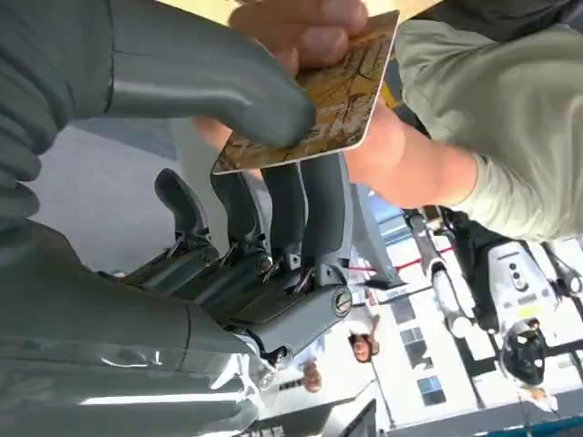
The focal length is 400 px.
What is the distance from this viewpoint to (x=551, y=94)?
1.748 feet

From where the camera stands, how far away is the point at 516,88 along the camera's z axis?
1.815ft

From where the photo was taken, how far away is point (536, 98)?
21.26 inches

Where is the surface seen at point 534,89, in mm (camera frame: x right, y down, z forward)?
(351, -187, 544)

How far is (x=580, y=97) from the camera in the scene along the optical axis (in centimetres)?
51.8

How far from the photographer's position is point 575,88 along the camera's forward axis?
52.3cm

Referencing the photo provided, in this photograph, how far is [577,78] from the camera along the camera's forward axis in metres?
0.522

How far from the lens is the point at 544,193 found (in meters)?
0.527

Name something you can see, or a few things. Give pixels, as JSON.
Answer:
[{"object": "card", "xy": [316, 101]}]

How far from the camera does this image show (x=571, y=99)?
0.520 m
